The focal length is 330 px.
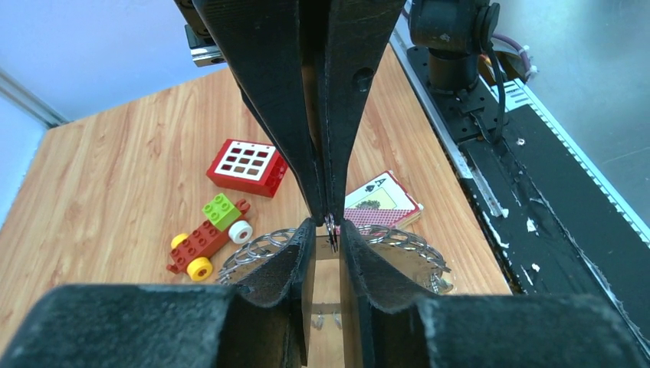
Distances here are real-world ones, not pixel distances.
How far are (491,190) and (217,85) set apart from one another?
50.0 centimetres

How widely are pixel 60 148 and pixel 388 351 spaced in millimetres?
794

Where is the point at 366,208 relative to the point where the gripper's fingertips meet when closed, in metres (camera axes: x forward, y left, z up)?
(0.222, -0.041, -0.007)

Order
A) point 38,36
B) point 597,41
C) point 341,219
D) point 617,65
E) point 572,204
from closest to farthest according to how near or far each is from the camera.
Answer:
1. point 341,219
2. point 572,204
3. point 617,65
4. point 597,41
5. point 38,36

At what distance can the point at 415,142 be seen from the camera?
429 mm

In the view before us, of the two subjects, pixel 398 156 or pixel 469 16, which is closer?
pixel 469 16

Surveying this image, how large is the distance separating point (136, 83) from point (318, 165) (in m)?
0.733

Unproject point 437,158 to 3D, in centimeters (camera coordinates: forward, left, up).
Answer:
(40.9, -13.1, 3.6)

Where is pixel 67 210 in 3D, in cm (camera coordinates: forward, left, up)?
(53.1, 42.8, -3.8)

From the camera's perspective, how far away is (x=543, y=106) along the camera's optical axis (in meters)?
0.409

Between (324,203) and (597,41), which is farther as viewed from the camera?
(597,41)

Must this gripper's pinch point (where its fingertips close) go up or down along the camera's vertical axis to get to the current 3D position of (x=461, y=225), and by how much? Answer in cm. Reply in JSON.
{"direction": "down", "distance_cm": 2.3}

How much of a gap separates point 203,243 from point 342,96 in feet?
1.092

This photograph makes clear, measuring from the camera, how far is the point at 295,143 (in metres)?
0.122

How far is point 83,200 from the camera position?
53.3cm

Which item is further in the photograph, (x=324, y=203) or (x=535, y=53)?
(x=535, y=53)

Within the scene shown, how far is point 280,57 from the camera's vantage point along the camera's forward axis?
91 millimetres

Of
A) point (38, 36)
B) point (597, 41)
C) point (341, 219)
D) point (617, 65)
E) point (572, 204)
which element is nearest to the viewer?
point (341, 219)

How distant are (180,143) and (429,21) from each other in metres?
0.419

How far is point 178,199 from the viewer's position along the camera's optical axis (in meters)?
0.481

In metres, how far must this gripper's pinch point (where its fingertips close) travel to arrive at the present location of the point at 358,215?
0.223

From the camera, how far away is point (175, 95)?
0.632 m

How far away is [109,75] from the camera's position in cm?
67.8

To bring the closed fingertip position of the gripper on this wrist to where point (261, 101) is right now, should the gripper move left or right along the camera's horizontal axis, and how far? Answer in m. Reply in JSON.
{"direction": "left", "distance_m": 0.020}

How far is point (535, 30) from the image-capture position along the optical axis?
0.482 meters

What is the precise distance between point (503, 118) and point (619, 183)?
0.135m

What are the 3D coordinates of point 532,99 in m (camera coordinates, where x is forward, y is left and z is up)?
(0.419, -0.256, 0.112)
